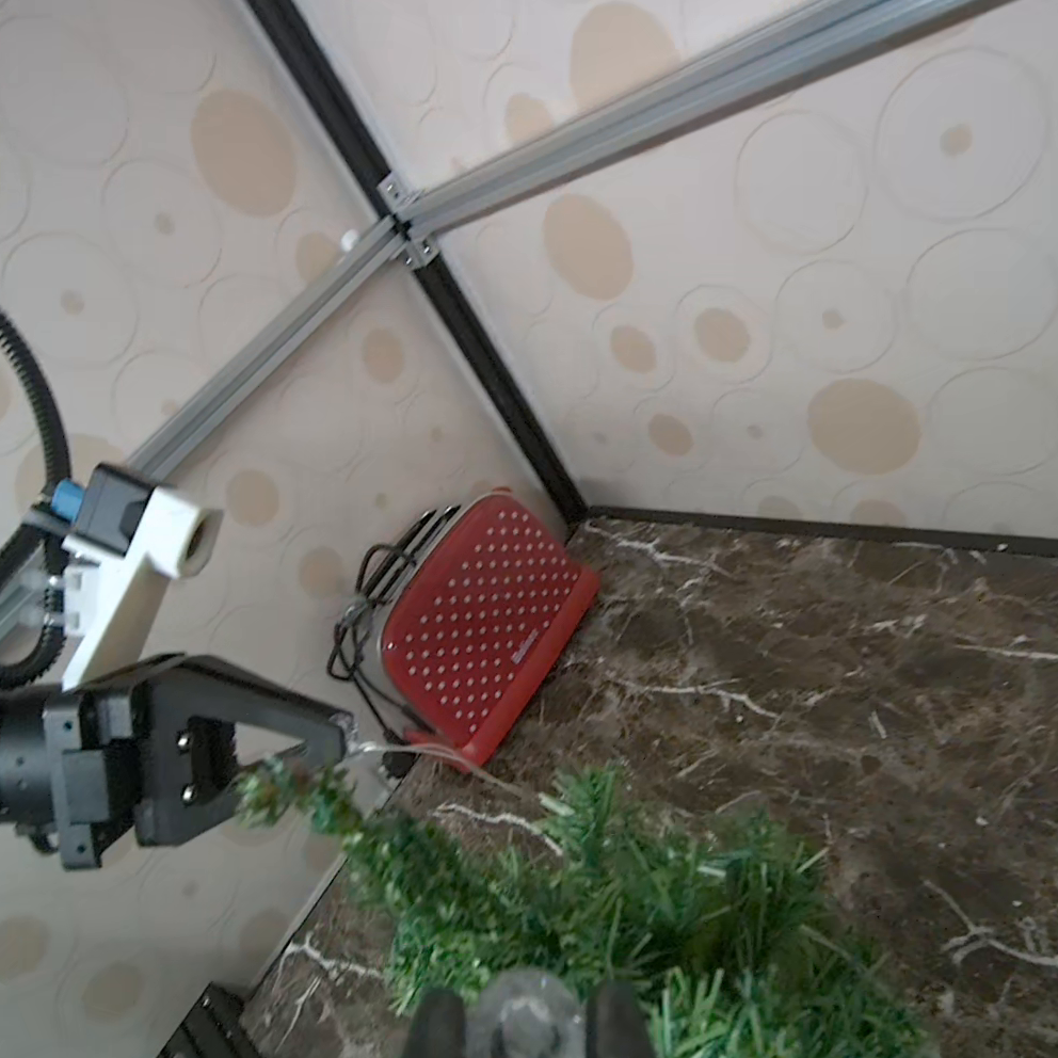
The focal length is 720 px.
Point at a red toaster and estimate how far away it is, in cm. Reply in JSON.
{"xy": [480, 635], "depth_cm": 77.4}
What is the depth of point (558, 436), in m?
0.974
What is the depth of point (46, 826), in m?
0.308
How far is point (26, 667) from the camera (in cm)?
30.4
